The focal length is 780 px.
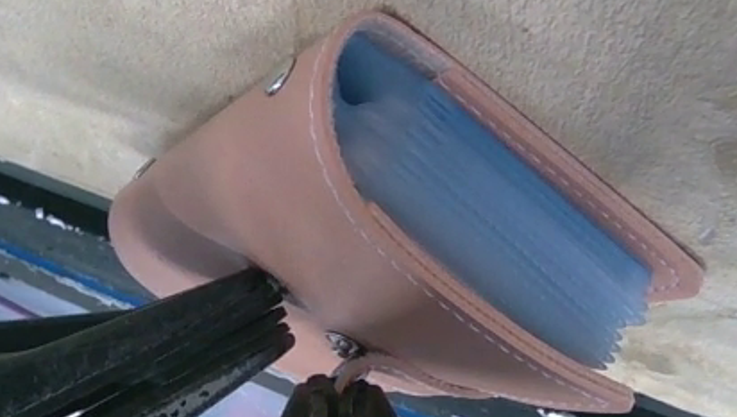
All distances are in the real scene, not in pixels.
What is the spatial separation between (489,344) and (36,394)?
0.07m

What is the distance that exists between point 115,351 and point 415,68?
6.5cm

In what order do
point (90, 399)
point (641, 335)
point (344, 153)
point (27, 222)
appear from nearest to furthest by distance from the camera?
point (344, 153) < point (90, 399) < point (641, 335) < point (27, 222)

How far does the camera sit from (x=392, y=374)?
0.14 m

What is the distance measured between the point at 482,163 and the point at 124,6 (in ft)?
0.22

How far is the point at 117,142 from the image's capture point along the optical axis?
7.37 inches

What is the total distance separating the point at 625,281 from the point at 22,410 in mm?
94

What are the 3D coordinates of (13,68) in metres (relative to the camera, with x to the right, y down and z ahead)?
(-0.081, -0.032, 0.175)

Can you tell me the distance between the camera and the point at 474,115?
111 millimetres

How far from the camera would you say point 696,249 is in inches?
4.82

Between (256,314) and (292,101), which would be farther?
(256,314)

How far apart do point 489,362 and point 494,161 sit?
0.03 meters

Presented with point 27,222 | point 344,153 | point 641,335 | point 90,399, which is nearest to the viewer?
point 344,153

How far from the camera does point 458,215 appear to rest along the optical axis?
0.354ft

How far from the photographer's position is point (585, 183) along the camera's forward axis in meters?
0.11

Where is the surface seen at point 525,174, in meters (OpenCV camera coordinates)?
(0.023, -0.005, 0.114)

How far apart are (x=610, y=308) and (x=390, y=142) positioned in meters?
0.04

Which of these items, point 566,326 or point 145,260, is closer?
point 566,326

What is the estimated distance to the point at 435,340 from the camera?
0.12 meters

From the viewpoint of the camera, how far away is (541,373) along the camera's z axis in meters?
0.11

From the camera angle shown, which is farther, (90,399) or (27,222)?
(27,222)

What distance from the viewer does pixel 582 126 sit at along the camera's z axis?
0.11m

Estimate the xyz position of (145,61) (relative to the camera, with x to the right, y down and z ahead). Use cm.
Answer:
(-4.2, -2.7, 14.5)
